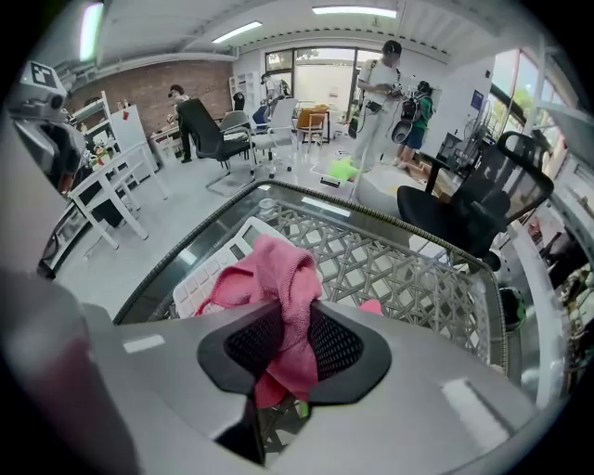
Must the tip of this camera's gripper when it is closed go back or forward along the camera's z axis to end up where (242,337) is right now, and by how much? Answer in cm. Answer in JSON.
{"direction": "back", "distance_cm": 4.6}

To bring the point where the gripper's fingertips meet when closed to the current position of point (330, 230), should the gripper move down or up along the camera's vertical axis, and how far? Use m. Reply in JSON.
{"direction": "up", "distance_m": 0.055}

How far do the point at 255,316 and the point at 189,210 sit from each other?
1.633m

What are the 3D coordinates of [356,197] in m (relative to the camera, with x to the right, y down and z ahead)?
(0.624, -0.373, 1.398)

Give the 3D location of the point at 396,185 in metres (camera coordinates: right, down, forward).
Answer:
(1.089, -0.520, 1.309)

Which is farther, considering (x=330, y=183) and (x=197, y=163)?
(x=197, y=163)

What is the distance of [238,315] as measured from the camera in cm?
7.0

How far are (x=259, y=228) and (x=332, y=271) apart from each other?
0.374ft

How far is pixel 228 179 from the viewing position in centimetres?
163.4

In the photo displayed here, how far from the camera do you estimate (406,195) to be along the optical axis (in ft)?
2.341

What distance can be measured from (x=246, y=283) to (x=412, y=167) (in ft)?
10.557

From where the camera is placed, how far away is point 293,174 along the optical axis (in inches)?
68.65

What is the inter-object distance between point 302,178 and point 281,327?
176.5cm

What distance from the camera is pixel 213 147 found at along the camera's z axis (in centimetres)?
105.6

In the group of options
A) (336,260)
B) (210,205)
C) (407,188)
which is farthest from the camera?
(210,205)

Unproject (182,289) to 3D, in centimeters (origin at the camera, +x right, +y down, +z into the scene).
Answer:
(-14.0, 7.0, 13.1)

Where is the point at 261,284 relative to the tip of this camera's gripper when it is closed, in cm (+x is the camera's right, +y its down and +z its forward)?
(-2.4, -1.0, 0.2)

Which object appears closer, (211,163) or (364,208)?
(364,208)

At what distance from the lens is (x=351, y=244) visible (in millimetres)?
214

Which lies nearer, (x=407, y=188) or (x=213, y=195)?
(x=407, y=188)

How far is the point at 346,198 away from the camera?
1.191 m

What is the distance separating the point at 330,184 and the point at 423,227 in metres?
0.788

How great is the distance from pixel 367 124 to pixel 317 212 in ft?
5.237

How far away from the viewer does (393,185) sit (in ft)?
4.245

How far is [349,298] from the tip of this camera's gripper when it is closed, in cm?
9.6

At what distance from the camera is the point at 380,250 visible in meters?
0.205

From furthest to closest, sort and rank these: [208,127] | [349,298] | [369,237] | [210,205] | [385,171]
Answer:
[385,171] > [210,205] > [208,127] > [369,237] > [349,298]
